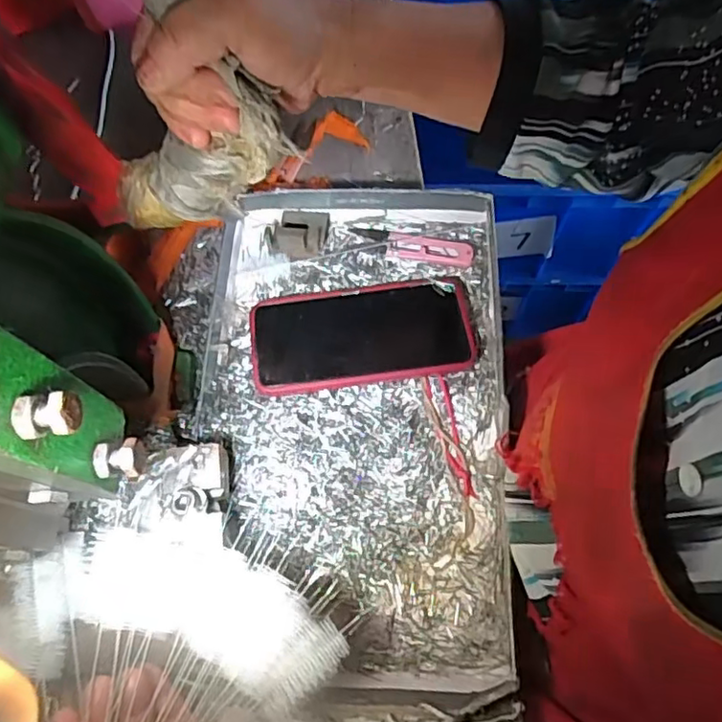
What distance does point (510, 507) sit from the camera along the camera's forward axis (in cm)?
36.6

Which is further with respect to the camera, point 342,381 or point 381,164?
point 381,164

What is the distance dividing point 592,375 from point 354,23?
215 millimetres

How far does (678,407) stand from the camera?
253 millimetres

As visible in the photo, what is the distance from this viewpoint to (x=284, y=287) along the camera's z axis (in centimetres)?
48.3

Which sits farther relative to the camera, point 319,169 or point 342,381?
point 319,169

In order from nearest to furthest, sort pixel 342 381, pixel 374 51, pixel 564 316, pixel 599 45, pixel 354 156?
pixel 374 51
pixel 599 45
pixel 342 381
pixel 354 156
pixel 564 316

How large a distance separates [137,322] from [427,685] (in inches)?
11.91

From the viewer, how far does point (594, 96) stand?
0.336 meters

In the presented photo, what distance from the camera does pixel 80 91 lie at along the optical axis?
59.1 centimetres

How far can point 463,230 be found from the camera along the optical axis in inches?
19.36

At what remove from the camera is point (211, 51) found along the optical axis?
0.250 metres

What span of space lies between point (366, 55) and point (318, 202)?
0.680ft

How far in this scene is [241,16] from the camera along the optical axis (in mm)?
240

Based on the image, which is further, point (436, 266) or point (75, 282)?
point (436, 266)

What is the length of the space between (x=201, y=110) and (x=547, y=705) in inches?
16.36

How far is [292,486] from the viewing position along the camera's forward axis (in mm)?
407

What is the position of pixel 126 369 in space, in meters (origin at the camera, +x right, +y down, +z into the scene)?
(-0.133, 0.005, 0.342)

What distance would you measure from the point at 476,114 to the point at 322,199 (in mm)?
174

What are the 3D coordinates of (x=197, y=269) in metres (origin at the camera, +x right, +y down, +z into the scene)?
(-0.135, -0.076, 0.498)

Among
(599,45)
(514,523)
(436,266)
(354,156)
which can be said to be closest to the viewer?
(599,45)

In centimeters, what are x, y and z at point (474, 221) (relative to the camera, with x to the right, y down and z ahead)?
(9.4, -11.5, 49.6)

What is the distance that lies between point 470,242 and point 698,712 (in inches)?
13.66
